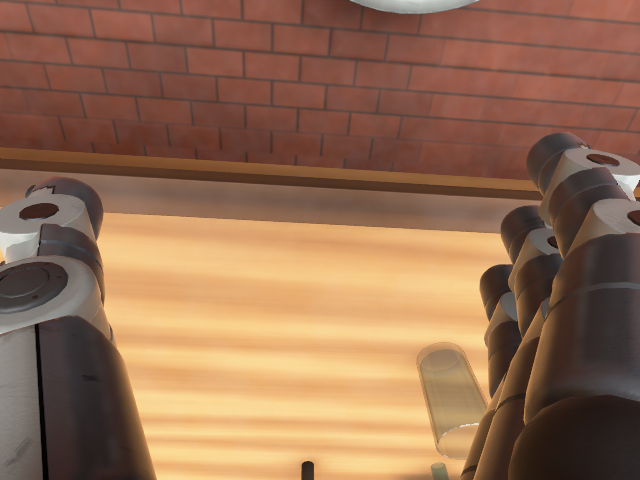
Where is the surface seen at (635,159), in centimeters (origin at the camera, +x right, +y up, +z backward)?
(85.0, 21.7, -105.6)

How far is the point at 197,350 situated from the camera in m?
0.380

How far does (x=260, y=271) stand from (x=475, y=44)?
83.7cm

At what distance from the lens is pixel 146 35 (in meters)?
0.866

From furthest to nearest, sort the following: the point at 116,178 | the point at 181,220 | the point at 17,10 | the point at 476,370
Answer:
the point at 17,10 > the point at 476,370 > the point at 181,220 > the point at 116,178

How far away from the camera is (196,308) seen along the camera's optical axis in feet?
1.147

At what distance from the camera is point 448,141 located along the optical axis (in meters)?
1.016

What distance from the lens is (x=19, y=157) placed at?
12.26 inches

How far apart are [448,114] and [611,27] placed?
0.384m

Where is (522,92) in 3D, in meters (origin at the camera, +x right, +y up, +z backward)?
(0.492, 0.358, -0.952)

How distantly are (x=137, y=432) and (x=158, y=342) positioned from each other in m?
0.326

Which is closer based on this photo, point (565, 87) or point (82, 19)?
point (82, 19)

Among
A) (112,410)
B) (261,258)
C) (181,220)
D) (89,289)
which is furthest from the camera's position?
(261,258)

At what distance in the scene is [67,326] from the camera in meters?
0.085

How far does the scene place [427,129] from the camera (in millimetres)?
998

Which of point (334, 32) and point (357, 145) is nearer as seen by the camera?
point (334, 32)

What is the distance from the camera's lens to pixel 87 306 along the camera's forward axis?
0.094m

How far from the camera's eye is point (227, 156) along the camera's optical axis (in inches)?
40.36

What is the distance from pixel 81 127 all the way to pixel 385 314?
0.962 metres

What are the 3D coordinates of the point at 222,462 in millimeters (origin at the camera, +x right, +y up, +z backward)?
(-123, -281, -496)

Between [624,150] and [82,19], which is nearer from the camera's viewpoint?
[82,19]

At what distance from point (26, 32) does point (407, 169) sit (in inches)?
36.93

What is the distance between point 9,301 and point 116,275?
0.858ft
